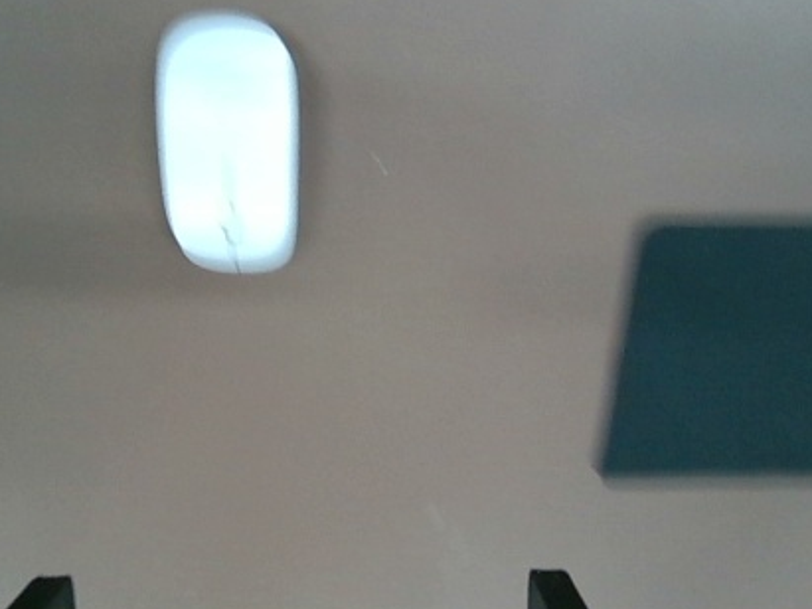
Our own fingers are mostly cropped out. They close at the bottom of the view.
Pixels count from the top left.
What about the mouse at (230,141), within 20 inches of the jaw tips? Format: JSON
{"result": true}

